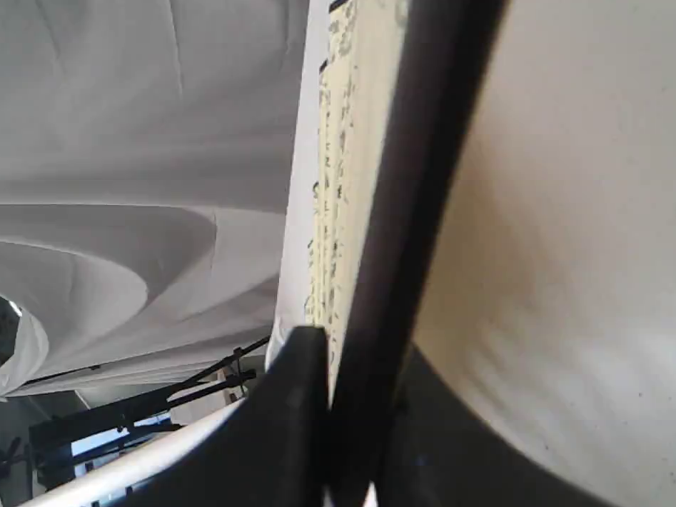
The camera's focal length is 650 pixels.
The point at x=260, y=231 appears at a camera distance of 2.18 m.
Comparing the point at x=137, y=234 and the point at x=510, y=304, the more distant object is the point at x=137, y=234.
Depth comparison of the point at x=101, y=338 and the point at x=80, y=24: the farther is the point at x=101, y=338.
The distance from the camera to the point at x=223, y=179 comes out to 1.90 m.
